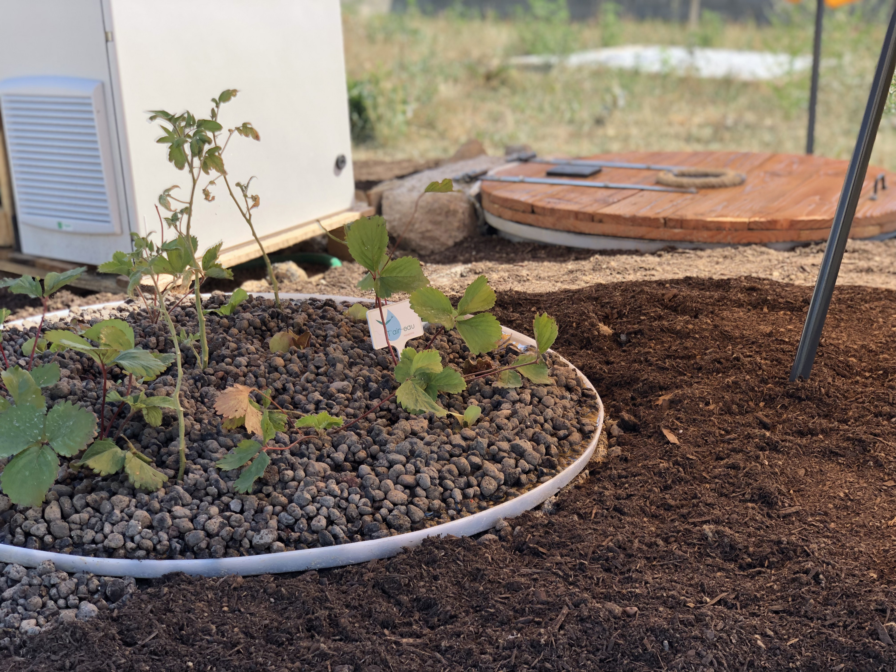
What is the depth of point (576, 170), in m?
4.629
